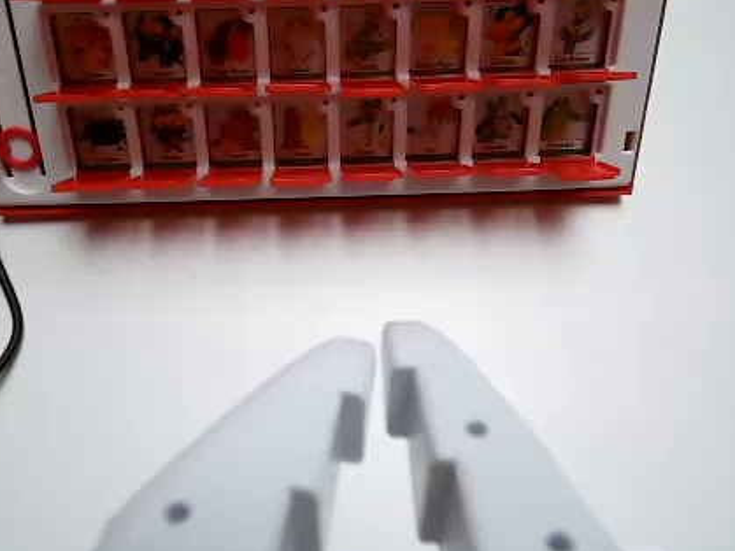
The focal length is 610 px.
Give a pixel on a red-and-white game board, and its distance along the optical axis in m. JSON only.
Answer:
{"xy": [309, 48], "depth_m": 0.272}

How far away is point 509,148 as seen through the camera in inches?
11.78

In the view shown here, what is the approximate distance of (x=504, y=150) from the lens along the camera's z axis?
300mm

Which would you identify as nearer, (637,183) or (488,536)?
(488,536)

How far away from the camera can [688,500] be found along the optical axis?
25.6 centimetres

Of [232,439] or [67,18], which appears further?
[67,18]

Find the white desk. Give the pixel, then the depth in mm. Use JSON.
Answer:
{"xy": [695, 293], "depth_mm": 295}

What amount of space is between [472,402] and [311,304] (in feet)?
0.656

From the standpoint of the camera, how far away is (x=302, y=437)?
0.076 metres

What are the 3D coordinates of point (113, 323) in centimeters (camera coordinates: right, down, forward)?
(-11.6, 2.2, 26.9)

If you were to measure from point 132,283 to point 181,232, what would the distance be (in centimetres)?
3.4

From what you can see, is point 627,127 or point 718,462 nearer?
point 718,462

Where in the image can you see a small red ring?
(20,150)

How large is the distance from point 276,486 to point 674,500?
0.240 meters

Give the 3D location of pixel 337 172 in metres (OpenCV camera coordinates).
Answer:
(-0.014, -0.049, 0.287)

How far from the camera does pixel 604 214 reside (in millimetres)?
311

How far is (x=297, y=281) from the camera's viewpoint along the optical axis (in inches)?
11.20

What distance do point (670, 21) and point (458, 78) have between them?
171mm

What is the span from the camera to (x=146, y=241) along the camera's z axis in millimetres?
288

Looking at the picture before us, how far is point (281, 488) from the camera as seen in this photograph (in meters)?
0.067
